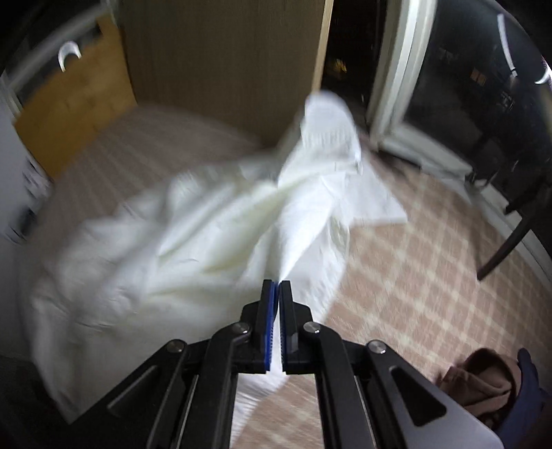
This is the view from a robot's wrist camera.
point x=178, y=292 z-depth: 17.6 cm.
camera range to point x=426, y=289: 18.9 cm.
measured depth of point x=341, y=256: 20.7 cm.
